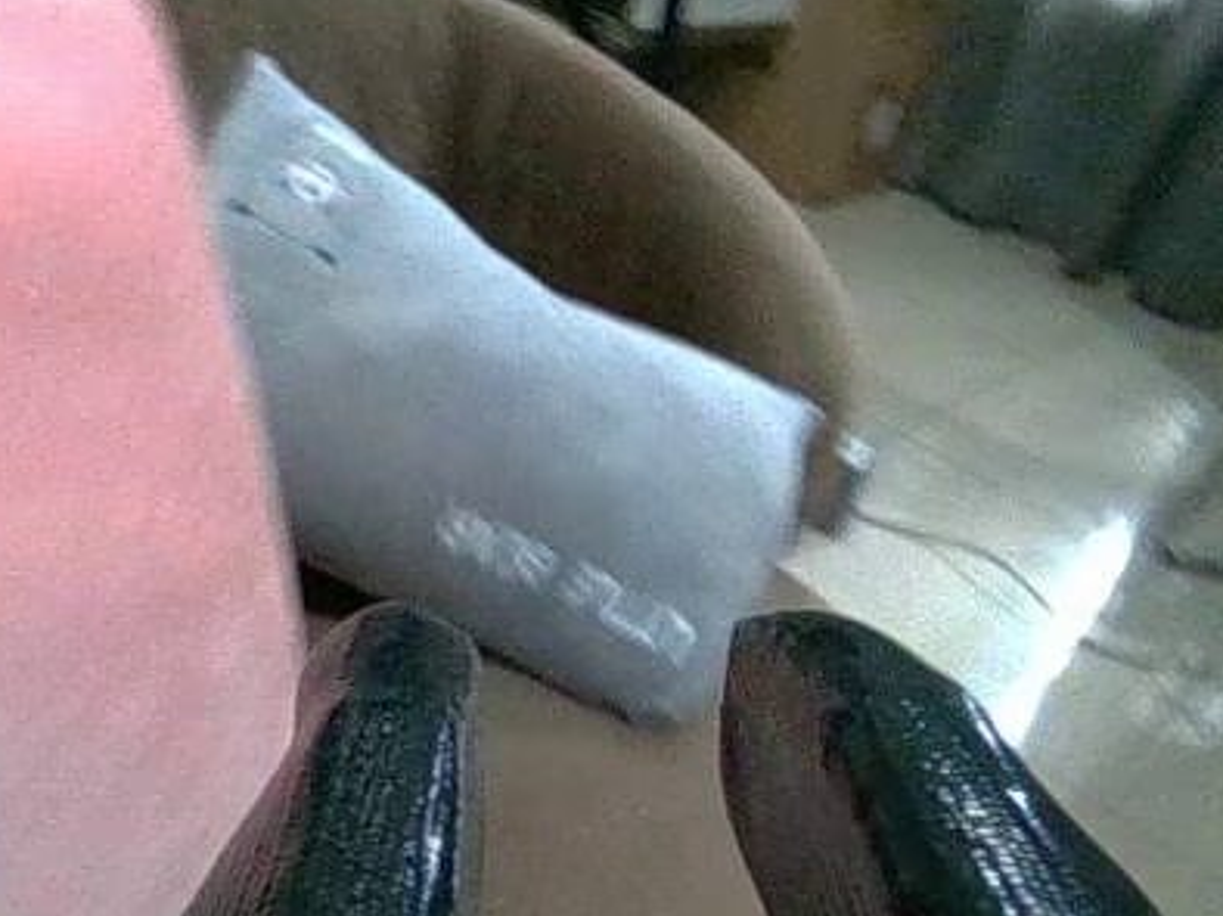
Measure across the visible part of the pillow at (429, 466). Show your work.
True size ≈ 19.8 cm
Edges: (356, 583), (543, 287)
Size in pixels = √((543 − 356)² + (583 − 287)²) = 350 px
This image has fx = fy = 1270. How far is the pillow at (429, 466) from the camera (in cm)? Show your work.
Depth = focal length × true size ÷ size in pixels = 1270 × 19.8 ÷ 350 = 71.8 cm
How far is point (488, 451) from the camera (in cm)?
66.3
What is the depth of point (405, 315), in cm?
66.8
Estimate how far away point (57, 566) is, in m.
0.324
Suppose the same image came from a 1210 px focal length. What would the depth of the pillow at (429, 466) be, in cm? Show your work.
Depth = focal length × true size ÷ size in pixels = 1210 × 19.8 ÷ 350 = 68.5 cm
